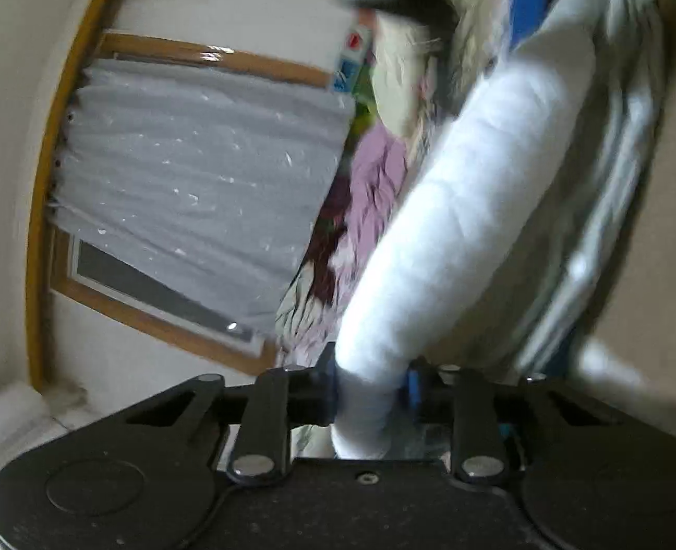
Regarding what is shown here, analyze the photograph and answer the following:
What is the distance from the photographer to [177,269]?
68.38 inches

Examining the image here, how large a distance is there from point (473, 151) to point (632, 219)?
6.7 centimetres

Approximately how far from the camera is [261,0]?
1521 mm

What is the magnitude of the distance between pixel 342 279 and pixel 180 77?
124.1 cm

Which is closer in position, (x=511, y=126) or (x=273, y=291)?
(x=511, y=126)

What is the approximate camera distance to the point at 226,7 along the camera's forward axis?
1.53 metres

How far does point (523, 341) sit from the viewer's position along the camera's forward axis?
128 millimetres

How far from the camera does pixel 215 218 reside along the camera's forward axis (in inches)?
65.97

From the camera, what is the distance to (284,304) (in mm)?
1575

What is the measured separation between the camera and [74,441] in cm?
5.8

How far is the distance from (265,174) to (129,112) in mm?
826

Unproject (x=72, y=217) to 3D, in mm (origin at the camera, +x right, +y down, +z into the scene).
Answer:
(-1460, -293, 1741)

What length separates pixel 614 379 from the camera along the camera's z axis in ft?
0.32

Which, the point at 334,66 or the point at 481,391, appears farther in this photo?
the point at 334,66

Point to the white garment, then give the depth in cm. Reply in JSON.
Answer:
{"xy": [477, 197], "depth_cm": 10.3}

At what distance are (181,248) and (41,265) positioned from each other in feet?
3.58

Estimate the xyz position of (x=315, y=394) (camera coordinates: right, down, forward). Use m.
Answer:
(-0.006, 0.032, 0.101)

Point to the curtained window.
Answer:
(201, 186)

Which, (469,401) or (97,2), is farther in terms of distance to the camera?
(97,2)
